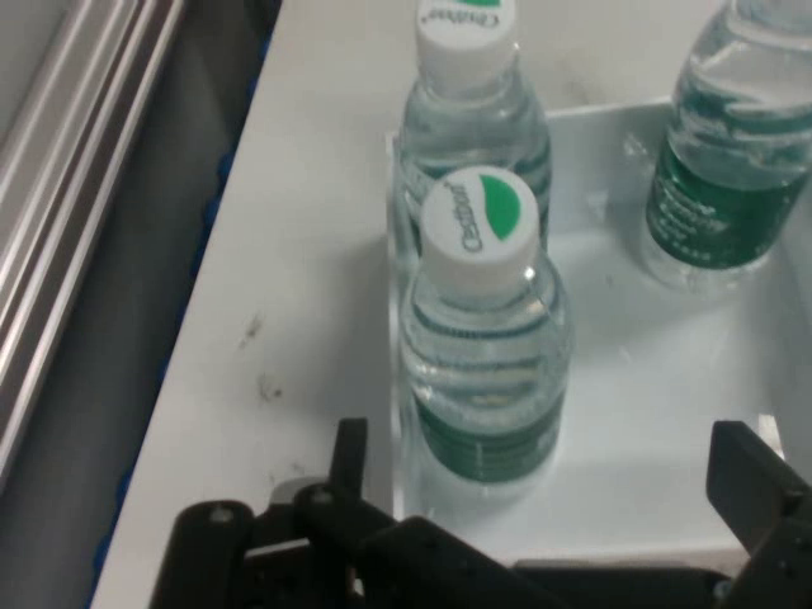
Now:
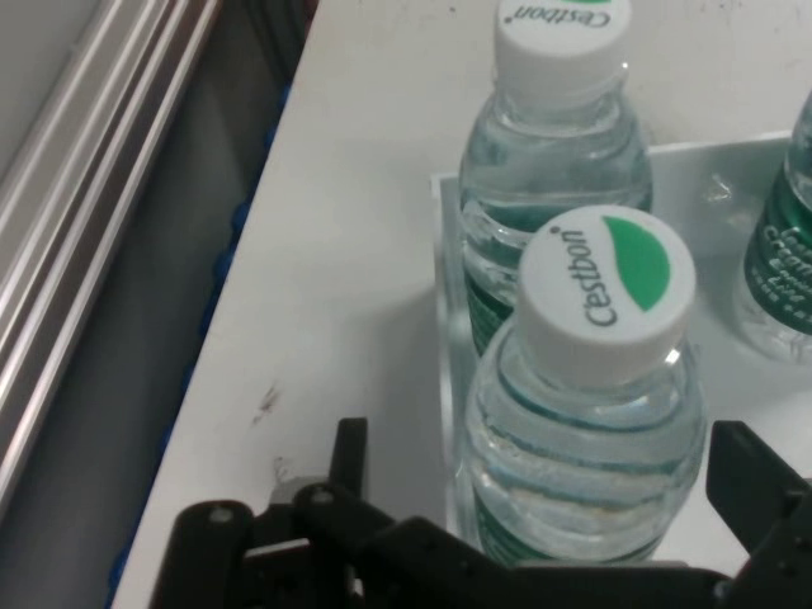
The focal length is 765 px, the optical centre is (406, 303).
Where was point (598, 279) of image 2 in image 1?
[472, 219]
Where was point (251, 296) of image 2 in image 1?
[235, 240]
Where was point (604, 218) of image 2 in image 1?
[479, 175]
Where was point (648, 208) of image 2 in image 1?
[548, 164]
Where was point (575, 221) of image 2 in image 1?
[460, 178]
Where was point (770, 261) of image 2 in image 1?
[660, 206]
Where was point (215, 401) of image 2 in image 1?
[206, 330]
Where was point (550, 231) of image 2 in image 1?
[443, 185]
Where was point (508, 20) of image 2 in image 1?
[423, 20]
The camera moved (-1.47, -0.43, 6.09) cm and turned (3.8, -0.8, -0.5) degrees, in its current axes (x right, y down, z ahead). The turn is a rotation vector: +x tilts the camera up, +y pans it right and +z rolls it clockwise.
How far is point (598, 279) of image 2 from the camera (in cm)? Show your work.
Same point in image 1: (472, 219)
Lens distortion: small
With the camera's turn undone = (472, 219) rotated by (-3.8, 0.8, 0.5) degrees = (483, 271)
Parallax in x = 483 - 598 = -115 px
Pixels from centre = 483 - 406 = 77 px
Depth = (focal length × move right - pixels from centre × move ahead) / parallax = (765 × (-1.47) - 77 × 6.09) / (-115) = (-1124.55 - 468.93) / (-115) = -1593.48 / (-115) = 13.9 cm
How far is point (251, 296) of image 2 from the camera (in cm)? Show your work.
Same point in image 1: (235, 240)
Lens distortion: small
With the camera's turn undone = (235, 240) rotated by (-3.8, 0.8, 0.5) degrees = (247, 290)
Parallax in y = 290 - 296 = -6 px, too small to triangulate
Depth ≈ 38.8 cm
